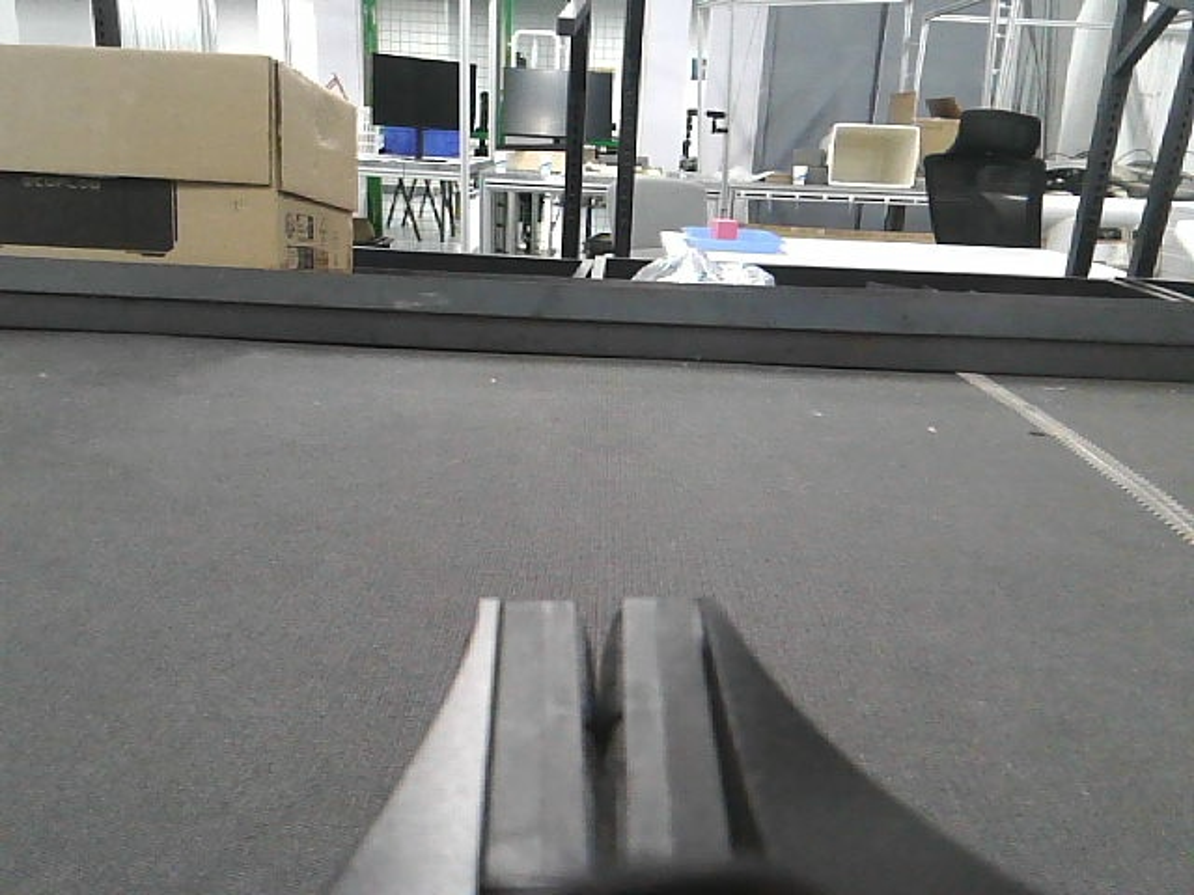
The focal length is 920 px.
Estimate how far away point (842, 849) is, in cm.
7.0
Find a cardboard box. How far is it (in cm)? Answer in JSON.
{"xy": [146, 153], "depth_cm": 93.9}
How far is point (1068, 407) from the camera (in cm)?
84.4
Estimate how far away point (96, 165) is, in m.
0.942
